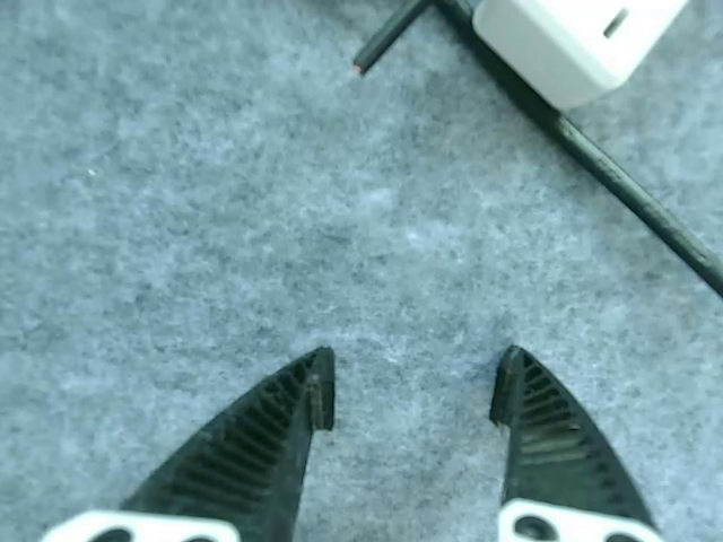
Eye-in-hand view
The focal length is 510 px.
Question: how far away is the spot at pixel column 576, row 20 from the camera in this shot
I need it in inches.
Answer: 4.5 in

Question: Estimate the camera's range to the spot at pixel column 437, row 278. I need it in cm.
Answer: 15.2 cm

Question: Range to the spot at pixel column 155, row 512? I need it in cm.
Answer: 8.0 cm

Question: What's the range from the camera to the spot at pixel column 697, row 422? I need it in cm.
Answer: 15.8 cm

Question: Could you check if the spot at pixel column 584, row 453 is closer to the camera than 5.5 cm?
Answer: no

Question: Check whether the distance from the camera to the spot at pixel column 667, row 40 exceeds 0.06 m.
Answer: yes

